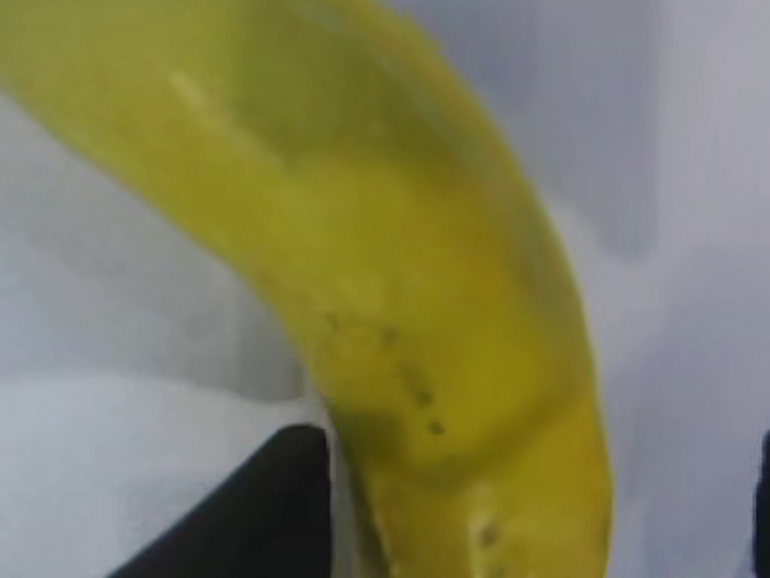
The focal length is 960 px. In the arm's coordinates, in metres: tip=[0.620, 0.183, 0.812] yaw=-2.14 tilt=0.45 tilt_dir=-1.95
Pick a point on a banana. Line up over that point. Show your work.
Banana: at (389, 252)
Going straight down, the gripper lands at: (548, 495)
Offset right in the image: about -0.021 m
Offset up in the image: about 0.034 m
Image right, in the arm's axes = (cos(yaw), sin(yaw)) = (cos(-2.14), sin(-2.14)) = (-0.539, -0.842)
Image up, in the arm's axes = (-sin(yaw), cos(yaw)) = (0.842, -0.539)
Move = offset right * image right + offset up * image up = -0.021 * (-0.539, -0.842) + 0.034 * (0.842, -0.539) = (0.040, -0.001) m
New position = tip + move = (0.620, 0.183) + (0.040, -0.001) = (0.660, 0.182) m
Distance to move = sqrt(0.040^2 + (-0.001)^2) = 0.040 m
Lined up already (within 0.02 m)? 0.040 >= 0.02, so no
